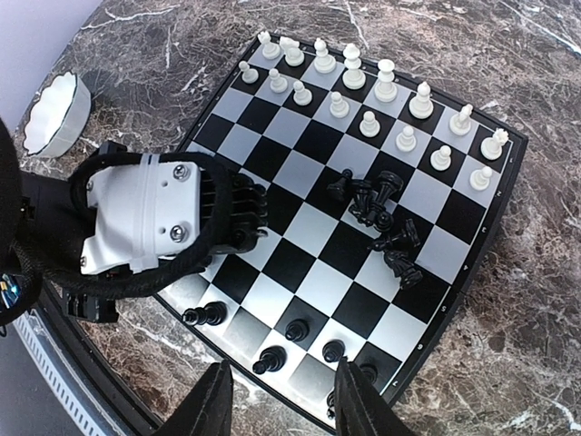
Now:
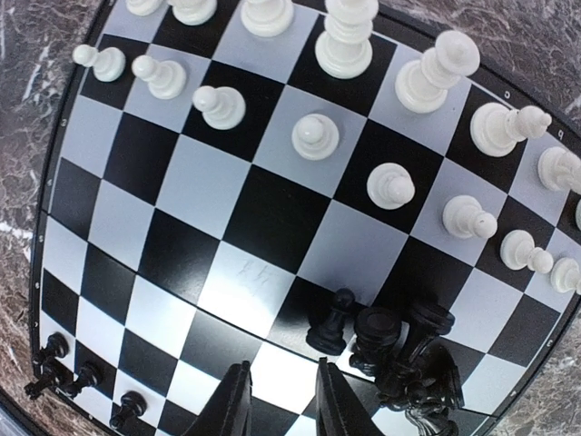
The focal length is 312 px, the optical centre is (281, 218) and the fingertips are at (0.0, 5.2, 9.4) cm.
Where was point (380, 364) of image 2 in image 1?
[366, 205]
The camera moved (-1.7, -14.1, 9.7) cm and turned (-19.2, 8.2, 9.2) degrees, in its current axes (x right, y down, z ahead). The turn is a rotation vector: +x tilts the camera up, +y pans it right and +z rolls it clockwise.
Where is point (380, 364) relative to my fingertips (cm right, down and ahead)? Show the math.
In image 1: (366, 205)
Lens distortion: noticeable, but triangulation still works here
Without the rotation = (366, 205) rotated by (19.2, -8.2, -9.2) degrees = (312, 86)
Shift in y = 86 − 364 = -278 px
Pixels from centre = 86 − 218 = -132 px
Depth = (focal length × move down − pixels from centre × move ahead) ÷ shift = (312 × (-14.1) − (-132) × 9.7) ÷ (-278) = (-4399.2 − (-1280.4)) ÷ (-278) = -3118.8 ÷ (-278) = 11.2 cm
Right of the camera ≈ 4.0 cm
Down from the camera ≈ 5.9 cm
From the fingertips = (right, down, depth) − fingertips = (4.0, 5.9, 11.2) − (0.0, 5.2, 9.4) = (4.0, 0.7, 1.8) cm
Would closing now pinch that exact spot? maybe
